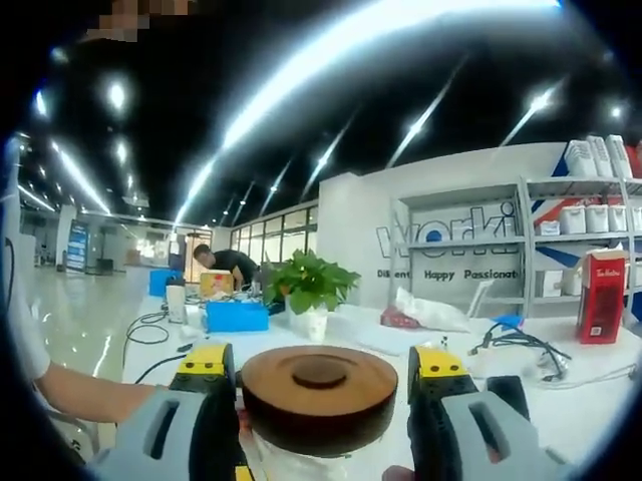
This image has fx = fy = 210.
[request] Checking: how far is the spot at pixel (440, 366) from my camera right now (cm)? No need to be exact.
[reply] The camera is 7 centimetres from the spot at pixel (440, 366).
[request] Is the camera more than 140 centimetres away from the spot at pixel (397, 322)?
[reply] no
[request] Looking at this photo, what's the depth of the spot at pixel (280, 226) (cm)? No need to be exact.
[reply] The depth is 562 centimetres.
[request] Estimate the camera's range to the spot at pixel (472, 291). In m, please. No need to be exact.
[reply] About 2.09 metres.
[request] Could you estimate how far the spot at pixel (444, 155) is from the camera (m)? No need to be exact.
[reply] That's 2.49 metres.
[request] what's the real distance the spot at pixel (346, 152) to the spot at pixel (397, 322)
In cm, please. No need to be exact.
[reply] 307 centimetres or so.
